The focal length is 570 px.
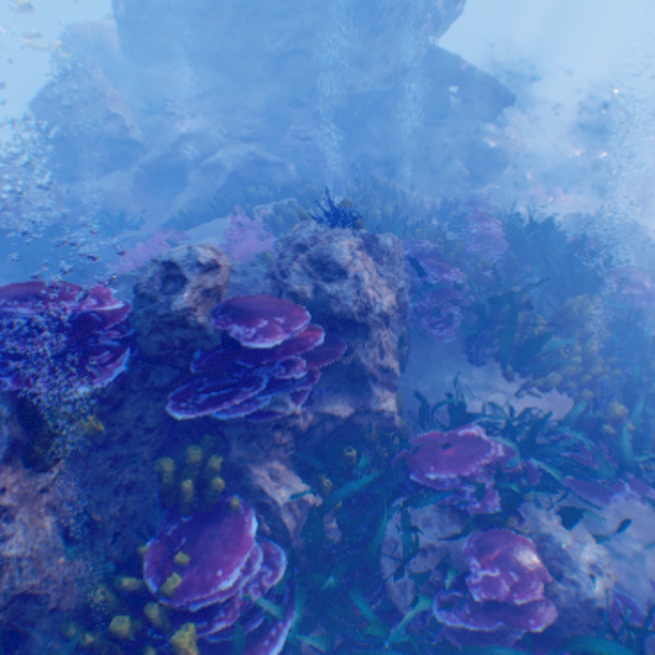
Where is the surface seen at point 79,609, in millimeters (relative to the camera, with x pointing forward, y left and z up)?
(5029, 1930, -2174)

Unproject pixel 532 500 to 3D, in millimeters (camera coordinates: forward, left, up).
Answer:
(6577, -2319, -1891)

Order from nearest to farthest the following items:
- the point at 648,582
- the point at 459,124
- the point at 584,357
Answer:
the point at 648,582 < the point at 584,357 < the point at 459,124

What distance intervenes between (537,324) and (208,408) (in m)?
5.14

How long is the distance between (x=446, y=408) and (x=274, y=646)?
11.2 feet

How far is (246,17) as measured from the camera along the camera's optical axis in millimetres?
18135

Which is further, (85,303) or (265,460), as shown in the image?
(265,460)

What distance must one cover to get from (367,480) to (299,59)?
15.9m

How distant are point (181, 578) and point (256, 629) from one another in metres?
0.86

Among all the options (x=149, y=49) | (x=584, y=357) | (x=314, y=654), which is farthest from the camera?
(x=149, y=49)

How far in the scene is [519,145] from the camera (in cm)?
1870

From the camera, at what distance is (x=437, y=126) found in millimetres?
18392

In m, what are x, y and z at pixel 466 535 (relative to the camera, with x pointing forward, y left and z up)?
(5.97, -1.41, -2.04)

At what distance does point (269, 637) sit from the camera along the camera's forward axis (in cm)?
523

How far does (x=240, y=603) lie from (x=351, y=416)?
2164 mm

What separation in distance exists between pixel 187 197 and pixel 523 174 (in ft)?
42.6

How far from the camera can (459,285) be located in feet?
26.4

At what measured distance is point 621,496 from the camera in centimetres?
705

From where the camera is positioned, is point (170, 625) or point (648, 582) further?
point (648, 582)

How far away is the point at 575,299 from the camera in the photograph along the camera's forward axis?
8873mm

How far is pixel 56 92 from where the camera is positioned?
1593cm

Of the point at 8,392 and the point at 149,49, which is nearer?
the point at 8,392

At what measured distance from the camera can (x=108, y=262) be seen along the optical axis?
597 inches
